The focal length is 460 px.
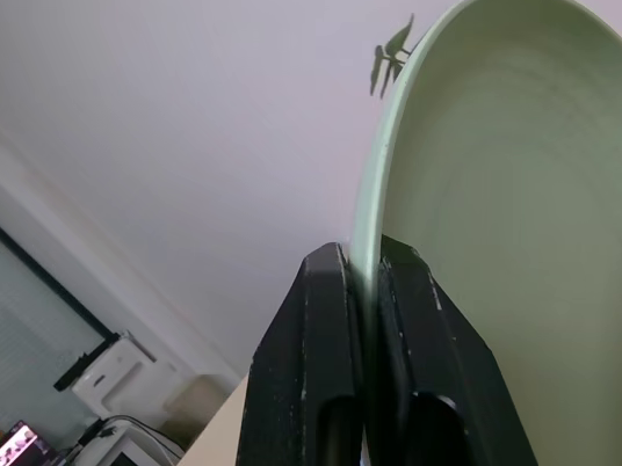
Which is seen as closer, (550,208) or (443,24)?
(443,24)

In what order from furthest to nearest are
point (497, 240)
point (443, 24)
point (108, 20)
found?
1. point (108, 20)
2. point (497, 240)
3. point (443, 24)

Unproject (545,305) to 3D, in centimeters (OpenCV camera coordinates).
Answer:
(7.9, 2.5, 15.4)

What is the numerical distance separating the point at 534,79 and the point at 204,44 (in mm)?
799

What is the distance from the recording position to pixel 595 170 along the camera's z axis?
177 millimetres

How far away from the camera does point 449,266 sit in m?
0.126

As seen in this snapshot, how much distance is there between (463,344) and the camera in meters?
0.065

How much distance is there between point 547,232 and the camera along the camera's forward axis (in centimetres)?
16.1

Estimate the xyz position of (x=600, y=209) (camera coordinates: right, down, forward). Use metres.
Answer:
(0.115, -0.009, 0.179)

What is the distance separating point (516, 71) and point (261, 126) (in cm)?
77.9

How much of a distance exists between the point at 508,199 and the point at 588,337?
0.202 feet

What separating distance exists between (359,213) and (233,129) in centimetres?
88.6

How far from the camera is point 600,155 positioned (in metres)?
0.177

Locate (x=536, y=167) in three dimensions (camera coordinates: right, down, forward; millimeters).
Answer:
(80, -23, 160)

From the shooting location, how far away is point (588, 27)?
15.0cm

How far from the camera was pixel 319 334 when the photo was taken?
65 mm

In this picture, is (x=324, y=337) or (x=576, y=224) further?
(x=576, y=224)

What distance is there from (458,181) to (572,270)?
2.66 inches

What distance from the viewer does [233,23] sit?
0.791 metres

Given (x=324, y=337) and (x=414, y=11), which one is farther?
(x=414, y=11)

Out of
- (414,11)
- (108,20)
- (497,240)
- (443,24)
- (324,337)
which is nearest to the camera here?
(324,337)

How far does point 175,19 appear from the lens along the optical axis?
83.5 centimetres
